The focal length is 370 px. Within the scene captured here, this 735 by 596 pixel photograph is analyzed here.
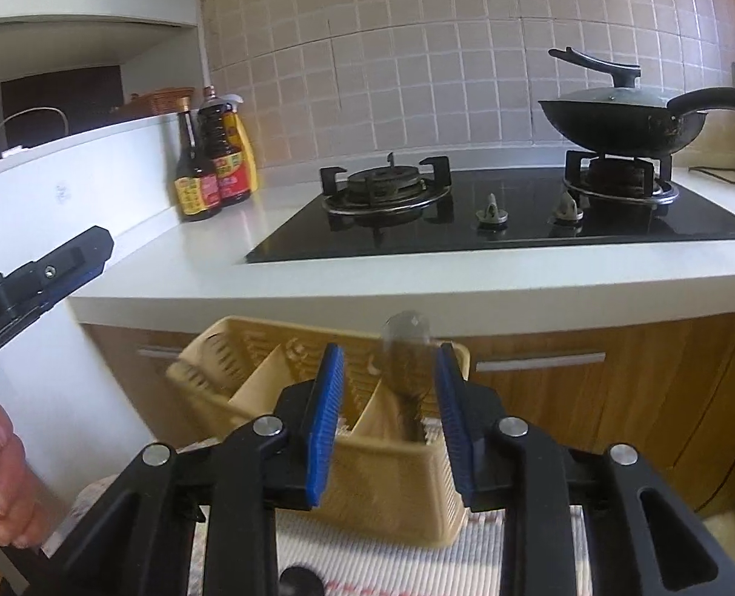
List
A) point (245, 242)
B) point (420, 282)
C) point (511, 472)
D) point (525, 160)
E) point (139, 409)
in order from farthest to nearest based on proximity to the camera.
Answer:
1. point (525, 160)
2. point (139, 409)
3. point (245, 242)
4. point (420, 282)
5. point (511, 472)

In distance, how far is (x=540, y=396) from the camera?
0.375m

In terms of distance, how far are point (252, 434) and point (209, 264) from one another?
0.446m

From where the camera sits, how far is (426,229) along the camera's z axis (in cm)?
45.2

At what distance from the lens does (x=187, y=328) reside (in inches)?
16.42

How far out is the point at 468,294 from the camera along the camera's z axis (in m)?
0.315

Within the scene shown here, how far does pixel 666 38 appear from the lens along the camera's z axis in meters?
0.502

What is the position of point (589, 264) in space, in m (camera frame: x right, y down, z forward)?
(0.215, -0.030, 0.316)

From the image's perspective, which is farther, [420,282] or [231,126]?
[231,126]

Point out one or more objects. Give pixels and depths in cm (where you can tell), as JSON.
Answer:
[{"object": "clear plastic spoon", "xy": [408, 358]}, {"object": "black gas hob", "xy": [502, 225], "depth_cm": 41.6}, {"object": "lidded wok", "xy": [623, 122], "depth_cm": 37.3}, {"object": "white counter", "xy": [453, 285], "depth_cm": 32.6}]

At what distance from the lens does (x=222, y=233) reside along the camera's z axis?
23.63 inches

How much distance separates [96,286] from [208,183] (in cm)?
33.1

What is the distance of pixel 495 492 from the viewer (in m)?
0.064

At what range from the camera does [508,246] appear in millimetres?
379

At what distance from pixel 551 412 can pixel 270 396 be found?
12.74 inches

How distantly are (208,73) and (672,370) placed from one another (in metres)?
1.138

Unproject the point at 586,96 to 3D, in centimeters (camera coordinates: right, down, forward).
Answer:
(32.3, -29.4, 42.2)

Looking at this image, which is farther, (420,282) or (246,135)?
(246,135)
